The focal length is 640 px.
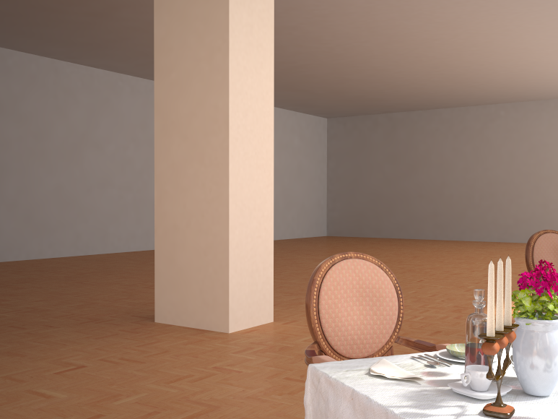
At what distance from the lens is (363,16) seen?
32.6 feet

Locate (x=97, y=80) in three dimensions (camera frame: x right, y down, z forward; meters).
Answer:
(-3.90, -2.77, 13.84)

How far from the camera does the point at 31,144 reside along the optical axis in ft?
41.1

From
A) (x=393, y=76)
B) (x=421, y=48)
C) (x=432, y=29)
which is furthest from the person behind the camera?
(x=393, y=76)

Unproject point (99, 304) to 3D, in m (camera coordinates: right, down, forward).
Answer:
(-1.96, 1.04, 7.00)

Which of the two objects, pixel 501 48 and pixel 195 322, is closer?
pixel 195 322

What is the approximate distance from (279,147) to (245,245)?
1401 cm

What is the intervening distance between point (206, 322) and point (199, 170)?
1.34 meters

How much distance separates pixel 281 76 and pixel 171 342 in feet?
34.4

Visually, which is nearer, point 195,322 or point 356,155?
point 195,322

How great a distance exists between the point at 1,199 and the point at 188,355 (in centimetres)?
871

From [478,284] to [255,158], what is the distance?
14.8ft

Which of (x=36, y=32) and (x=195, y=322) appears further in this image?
(x=36, y=32)

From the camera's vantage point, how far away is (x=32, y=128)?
41.1 ft

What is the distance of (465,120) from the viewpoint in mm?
19089

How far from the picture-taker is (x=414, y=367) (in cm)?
169

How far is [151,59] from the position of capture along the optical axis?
13.0 m

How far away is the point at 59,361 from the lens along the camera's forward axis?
4.48m

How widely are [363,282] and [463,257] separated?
451 inches

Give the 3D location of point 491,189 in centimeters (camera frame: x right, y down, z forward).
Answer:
(621, -58, 1866)

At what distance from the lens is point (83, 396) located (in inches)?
145

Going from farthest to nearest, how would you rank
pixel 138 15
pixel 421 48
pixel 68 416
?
1. pixel 421 48
2. pixel 138 15
3. pixel 68 416

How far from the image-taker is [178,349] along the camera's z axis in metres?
4.86
